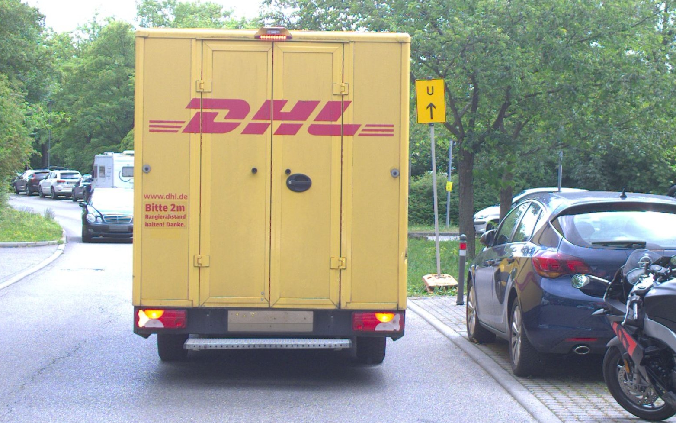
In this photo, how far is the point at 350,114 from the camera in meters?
10.9

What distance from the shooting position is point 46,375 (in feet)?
39.2

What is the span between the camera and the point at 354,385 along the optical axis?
11461 mm

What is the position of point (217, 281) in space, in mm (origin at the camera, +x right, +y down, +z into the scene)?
(-886, 513, 10935)

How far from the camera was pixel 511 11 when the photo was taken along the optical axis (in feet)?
75.8

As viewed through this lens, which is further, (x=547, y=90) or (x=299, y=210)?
(x=547, y=90)

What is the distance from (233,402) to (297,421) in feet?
3.30

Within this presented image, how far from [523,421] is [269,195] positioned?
254 cm

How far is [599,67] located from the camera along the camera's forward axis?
77.8 feet

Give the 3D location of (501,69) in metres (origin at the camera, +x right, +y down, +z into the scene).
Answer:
(2.65, -2.27, 24.01)

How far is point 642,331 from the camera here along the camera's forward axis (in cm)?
910

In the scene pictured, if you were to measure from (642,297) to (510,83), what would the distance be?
1508 centimetres

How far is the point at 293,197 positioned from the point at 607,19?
47.1 ft

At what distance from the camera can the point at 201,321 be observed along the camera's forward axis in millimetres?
10984

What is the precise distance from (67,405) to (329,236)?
2246 millimetres

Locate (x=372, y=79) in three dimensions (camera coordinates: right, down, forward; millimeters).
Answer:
(252, -969, 10938)

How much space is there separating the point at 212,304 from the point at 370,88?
6.45 feet

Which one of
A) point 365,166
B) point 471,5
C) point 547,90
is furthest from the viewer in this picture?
point 547,90

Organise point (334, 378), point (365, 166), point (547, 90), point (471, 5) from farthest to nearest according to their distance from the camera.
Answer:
1. point (547, 90)
2. point (471, 5)
3. point (334, 378)
4. point (365, 166)

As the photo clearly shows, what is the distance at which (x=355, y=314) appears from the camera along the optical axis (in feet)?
35.9

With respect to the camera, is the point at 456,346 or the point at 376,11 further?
the point at 376,11

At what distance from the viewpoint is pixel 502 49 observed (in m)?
22.5
